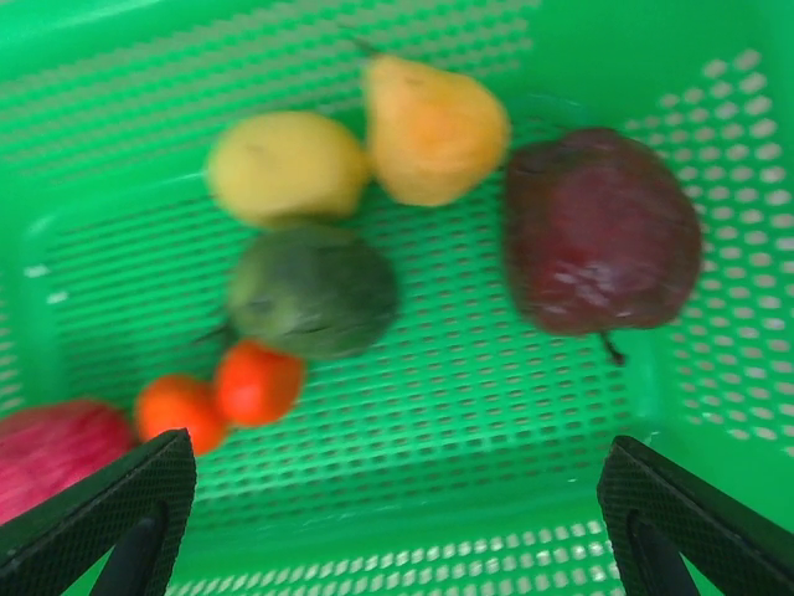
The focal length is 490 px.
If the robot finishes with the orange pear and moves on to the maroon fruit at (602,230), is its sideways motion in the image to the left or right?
right

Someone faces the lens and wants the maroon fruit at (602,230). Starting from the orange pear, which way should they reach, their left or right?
left

